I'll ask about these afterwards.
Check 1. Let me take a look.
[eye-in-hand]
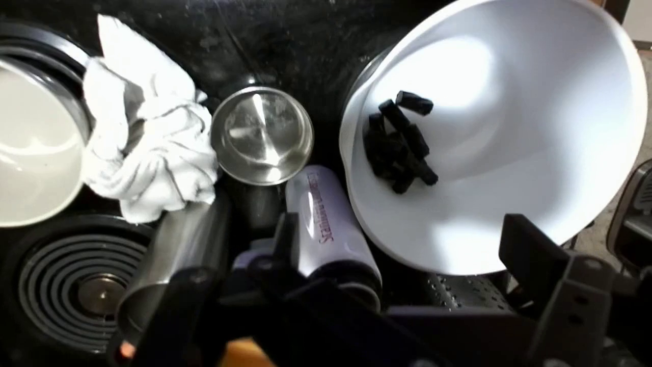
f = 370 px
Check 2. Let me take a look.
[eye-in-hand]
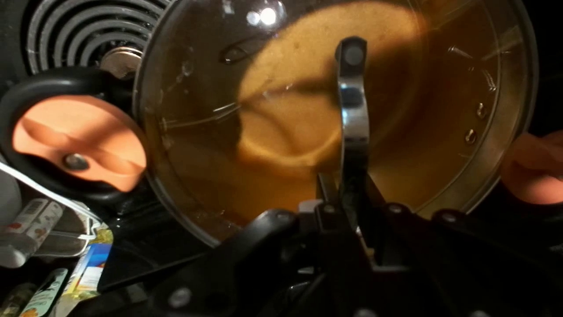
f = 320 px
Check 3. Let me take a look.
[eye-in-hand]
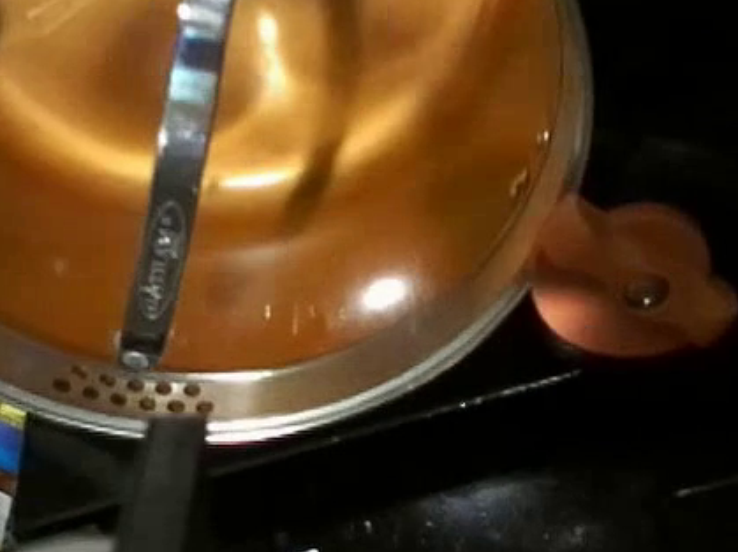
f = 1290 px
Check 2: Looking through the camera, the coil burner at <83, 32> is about 30 centimeters away.
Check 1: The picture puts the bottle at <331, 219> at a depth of 33 centimeters.
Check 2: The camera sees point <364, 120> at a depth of 15 centimeters.
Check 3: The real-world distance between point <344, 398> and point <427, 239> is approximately 6 centimeters.
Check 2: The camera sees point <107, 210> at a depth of 44 centimeters.
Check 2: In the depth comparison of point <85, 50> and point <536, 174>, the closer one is point <536, 174>.
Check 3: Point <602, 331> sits 38 centimeters from the camera.
